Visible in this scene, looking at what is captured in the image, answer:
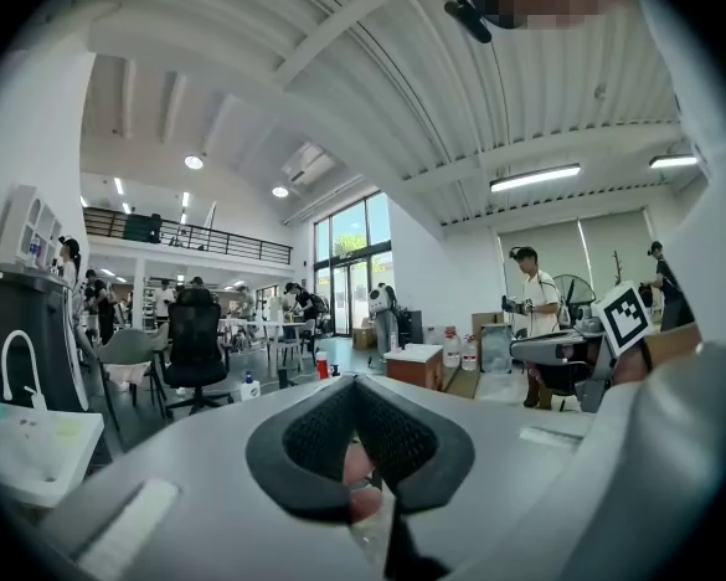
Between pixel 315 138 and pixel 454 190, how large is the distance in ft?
7.19

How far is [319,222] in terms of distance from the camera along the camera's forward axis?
6.97 m

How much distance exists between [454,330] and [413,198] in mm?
2624

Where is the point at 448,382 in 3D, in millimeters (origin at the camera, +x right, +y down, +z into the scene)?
(1203, 1302, 2375)

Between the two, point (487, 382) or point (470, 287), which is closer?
point (487, 382)

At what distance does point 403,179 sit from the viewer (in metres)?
2.25

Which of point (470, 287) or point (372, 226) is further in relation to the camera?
point (372, 226)

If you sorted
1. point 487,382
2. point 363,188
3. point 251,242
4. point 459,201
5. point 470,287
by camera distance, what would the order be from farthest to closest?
point 251,242 > point 363,188 > point 470,287 > point 459,201 > point 487,382

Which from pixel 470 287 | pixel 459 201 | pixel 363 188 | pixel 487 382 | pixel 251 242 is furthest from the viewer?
pixel 251 242

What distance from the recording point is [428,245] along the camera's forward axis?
409.3 cm

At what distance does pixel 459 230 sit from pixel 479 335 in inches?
87.05

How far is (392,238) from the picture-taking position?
4634 mm

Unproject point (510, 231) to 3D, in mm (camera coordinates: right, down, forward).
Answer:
(2976, -1154, 3124)

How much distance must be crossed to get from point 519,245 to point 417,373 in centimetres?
347.5

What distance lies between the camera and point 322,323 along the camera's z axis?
6063 mm

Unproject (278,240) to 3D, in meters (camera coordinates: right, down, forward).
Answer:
(-3.368, -2.004, 6.906)

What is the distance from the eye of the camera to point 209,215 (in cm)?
495.2

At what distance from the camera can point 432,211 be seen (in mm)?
3190

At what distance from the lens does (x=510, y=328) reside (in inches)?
104.15

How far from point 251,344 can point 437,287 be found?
15.712ft

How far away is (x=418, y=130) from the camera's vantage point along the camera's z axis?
1.46 metres

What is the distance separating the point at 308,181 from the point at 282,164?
1.06 metres
